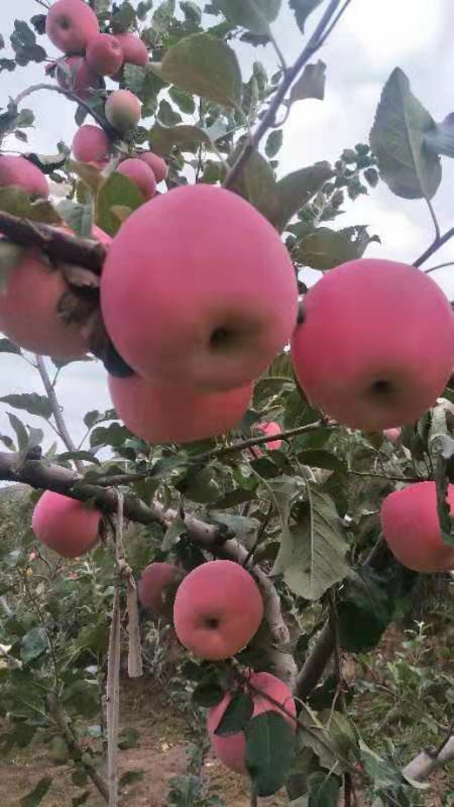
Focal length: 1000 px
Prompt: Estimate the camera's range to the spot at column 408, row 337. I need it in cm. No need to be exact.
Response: 50

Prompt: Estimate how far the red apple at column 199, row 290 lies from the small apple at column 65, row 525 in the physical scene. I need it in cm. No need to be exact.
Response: 52

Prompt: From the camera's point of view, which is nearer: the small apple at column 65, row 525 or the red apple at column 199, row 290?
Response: red apple

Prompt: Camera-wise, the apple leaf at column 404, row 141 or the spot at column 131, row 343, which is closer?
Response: spot at column 131, row 343

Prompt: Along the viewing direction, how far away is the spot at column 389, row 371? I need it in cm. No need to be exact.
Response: 50

